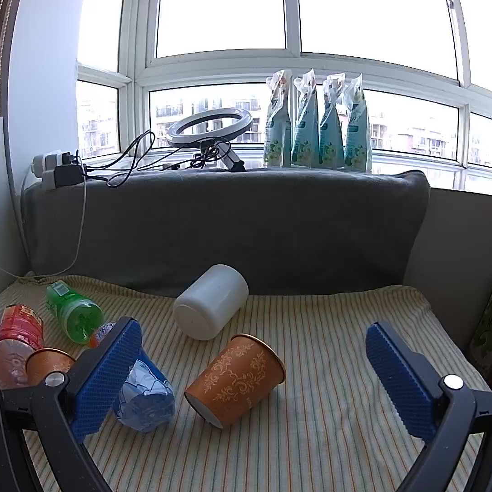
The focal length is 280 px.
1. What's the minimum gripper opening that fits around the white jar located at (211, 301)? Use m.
0.068 metres
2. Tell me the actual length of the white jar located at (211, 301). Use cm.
11.4 centimetres
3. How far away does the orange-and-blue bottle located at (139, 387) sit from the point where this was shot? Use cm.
20.7 centimetres
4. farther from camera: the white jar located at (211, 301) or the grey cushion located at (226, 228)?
The grey cushion
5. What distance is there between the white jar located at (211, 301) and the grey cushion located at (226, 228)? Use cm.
15.4 centimetres
